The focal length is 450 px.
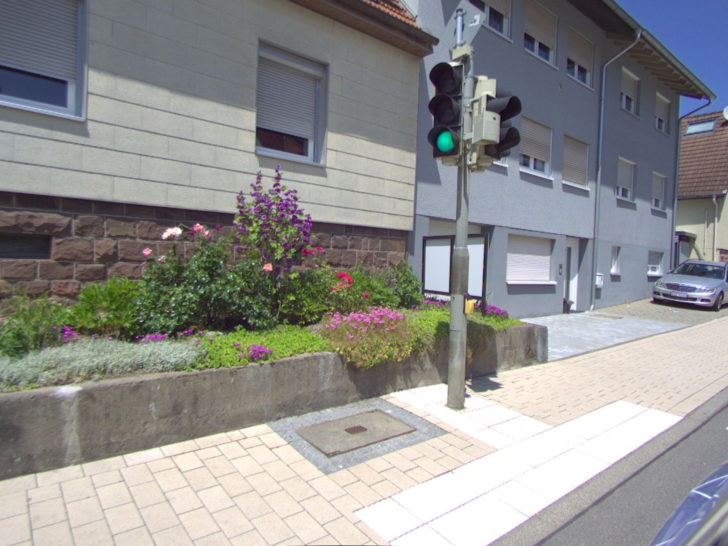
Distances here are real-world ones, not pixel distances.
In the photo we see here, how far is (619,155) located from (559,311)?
5.69 m

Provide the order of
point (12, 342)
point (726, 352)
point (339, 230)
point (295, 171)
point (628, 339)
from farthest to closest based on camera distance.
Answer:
point (628, 339) > point (726, 352) > point (339, 230) > point (295, 171) > point (12, 342)

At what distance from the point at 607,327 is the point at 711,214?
58.2ft

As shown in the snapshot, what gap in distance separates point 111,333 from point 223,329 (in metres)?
1.04

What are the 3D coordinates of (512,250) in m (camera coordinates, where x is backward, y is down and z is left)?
(-10.99, -0.51, -3.54)

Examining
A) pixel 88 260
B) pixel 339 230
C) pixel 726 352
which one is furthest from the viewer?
pixel 726 352

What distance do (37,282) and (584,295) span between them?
1329cm

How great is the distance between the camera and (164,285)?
440 cm

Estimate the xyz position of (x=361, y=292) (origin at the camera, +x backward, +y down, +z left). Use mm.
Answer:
(-5140, 212, 41)

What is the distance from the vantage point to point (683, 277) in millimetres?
14894

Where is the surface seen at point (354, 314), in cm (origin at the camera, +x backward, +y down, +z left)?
(-506, 45, 11)

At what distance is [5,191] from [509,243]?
378 inches

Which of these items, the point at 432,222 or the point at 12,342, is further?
the point at 432,222

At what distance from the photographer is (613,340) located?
864 centimetres

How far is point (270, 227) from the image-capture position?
5.03 metres

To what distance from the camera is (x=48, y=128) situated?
466 cm

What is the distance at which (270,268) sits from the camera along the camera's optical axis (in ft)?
17.0

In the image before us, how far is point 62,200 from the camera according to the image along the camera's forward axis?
482 cm

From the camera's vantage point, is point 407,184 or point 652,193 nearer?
point 407,184

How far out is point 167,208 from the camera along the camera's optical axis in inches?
218

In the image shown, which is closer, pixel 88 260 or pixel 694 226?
pixel 88 260

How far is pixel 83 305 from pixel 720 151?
29391mm

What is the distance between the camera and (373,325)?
4822mm
